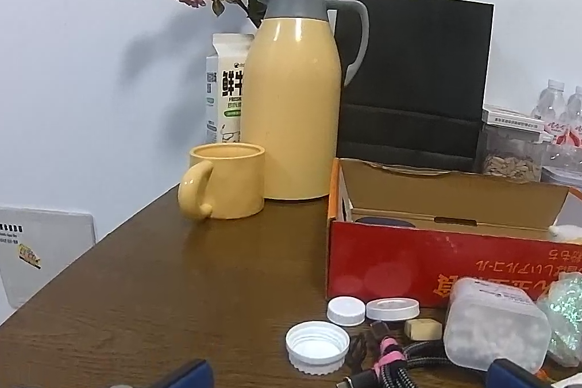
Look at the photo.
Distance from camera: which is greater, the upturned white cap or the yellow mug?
yellow mug
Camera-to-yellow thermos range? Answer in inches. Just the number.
20.7
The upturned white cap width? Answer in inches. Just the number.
1.6
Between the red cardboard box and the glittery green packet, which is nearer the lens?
glittery green packet
